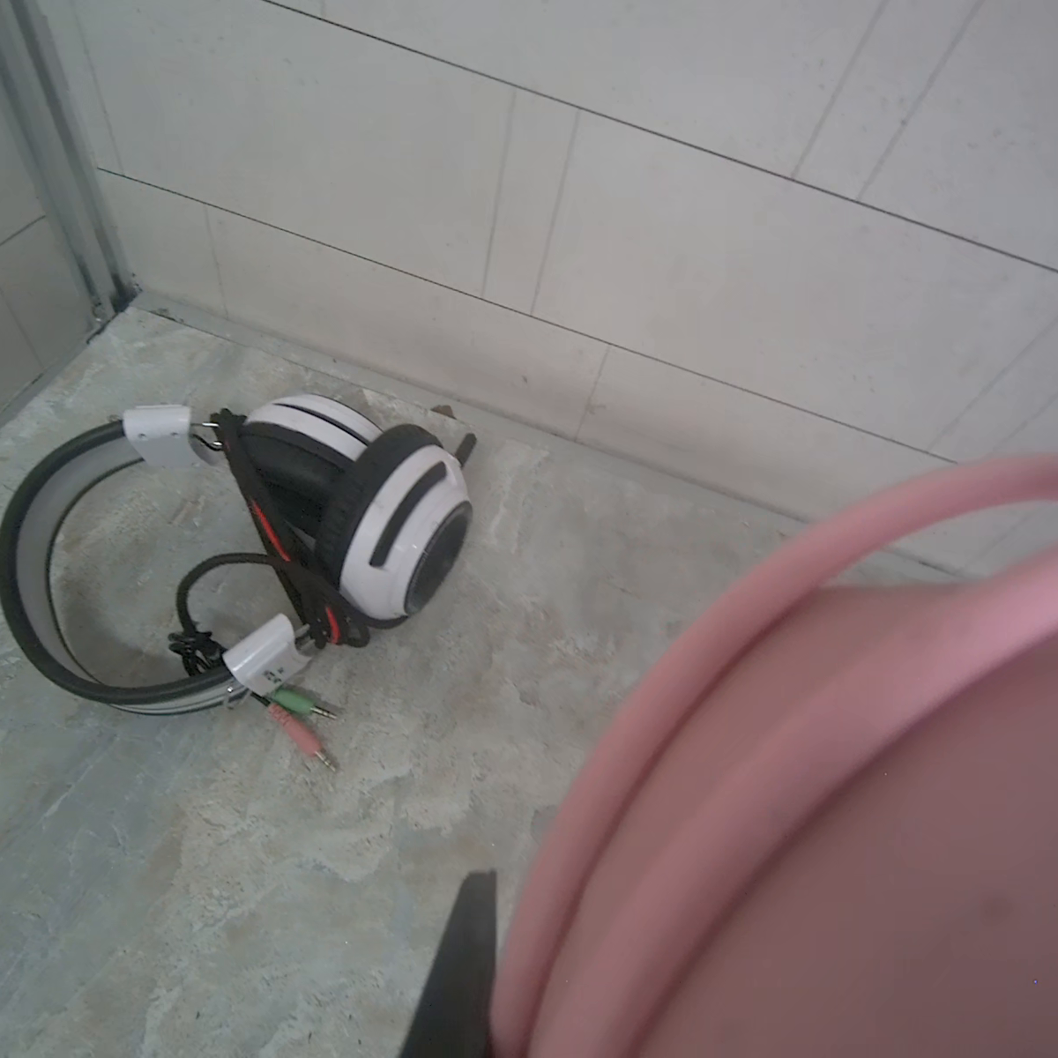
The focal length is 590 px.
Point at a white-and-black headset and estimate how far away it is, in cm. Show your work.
Location: (353, 494)
Opposite edges: (228, 411), (249, 692)
Apparent size = sqrt((249 - 228)**2 + (692 - 411)**2) = 282 px
True size ~ 13.9 cm
Distance from the camera = focal length * true size / apparent size = 590 * 13.9 / 282 = 29.1 cm
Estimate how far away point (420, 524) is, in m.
0.292
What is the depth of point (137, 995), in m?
0.249
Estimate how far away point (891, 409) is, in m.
0.407
